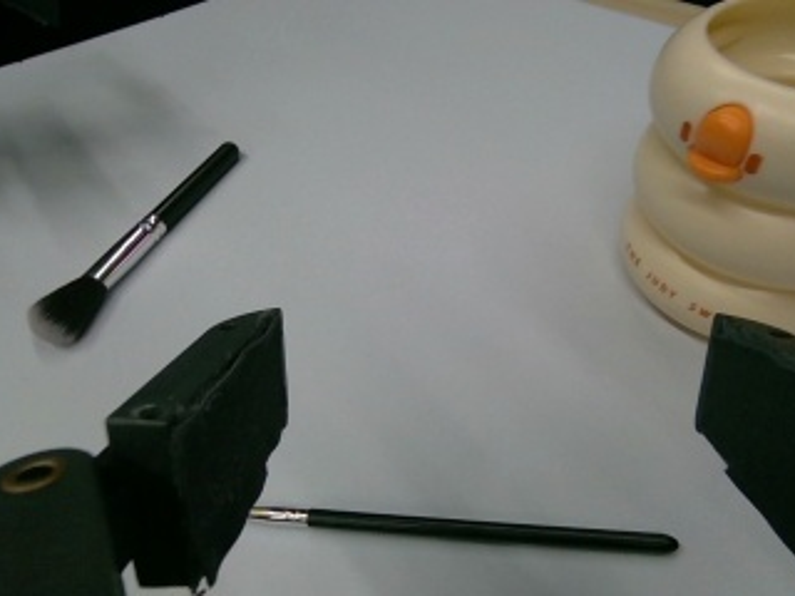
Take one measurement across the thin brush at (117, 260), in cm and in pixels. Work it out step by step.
Actual span ~ 14.8 cm
Edge pixels: (41, 337), (233, 145)
Apparent span = sqrt((233 - 41)**2 + (337 - 145)**2) = 272 px
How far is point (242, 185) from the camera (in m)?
0.314
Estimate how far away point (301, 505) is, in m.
0.184
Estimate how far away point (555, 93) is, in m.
0.349
